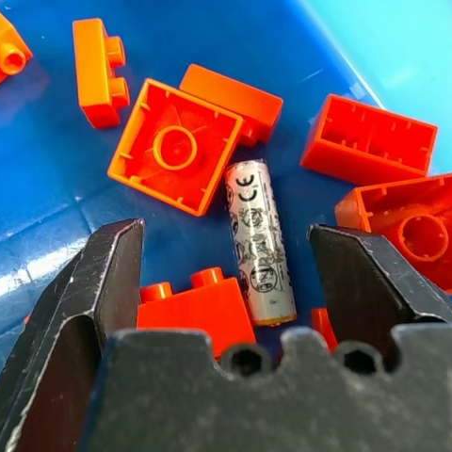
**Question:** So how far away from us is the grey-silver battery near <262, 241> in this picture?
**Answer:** 12.2 cm

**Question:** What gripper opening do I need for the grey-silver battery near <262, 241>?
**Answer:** 1.6 cm

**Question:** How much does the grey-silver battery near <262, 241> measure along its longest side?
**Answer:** 5.5 cm

